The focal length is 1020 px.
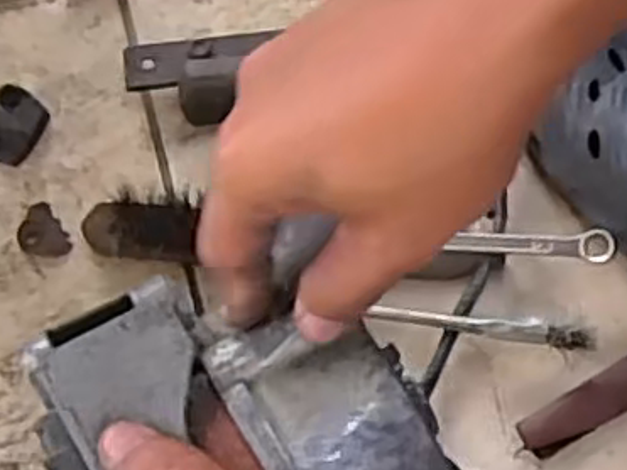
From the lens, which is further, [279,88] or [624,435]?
[624,435]

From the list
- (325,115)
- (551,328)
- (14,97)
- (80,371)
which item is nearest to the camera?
(325,115)

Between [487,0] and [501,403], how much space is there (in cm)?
35.9

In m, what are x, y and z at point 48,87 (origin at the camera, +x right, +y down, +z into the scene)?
(-0.164, -0.091, 0.641)

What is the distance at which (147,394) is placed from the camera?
33.4 cm

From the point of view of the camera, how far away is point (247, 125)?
0.276 metres

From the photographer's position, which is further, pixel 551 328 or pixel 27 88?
pixel 27 88

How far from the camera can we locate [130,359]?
13.20 inches

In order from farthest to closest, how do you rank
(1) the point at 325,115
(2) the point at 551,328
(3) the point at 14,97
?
1. (3) the point at 14,97
2. (2) the point at 551,328
3. (1) the point at 325,115

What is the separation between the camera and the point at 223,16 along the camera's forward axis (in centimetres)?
65.8

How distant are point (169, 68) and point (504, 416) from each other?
28.5 centimetres

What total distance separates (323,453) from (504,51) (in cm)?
15.4

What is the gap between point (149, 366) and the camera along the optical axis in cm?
33.6

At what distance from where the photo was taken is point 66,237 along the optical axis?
60.2 cm

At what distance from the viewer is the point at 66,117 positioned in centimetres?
63.4

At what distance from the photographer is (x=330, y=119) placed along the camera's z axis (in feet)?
0.854

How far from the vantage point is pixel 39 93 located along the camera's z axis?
0.639 meters

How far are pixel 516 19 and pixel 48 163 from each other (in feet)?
1.444

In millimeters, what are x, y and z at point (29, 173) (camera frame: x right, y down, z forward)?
(-170, -37, 620)

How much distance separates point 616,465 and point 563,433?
0.107 feet

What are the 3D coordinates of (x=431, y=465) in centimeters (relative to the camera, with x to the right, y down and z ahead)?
(4.0, 7.7, 34.1)

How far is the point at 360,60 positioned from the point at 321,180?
0.032 meters
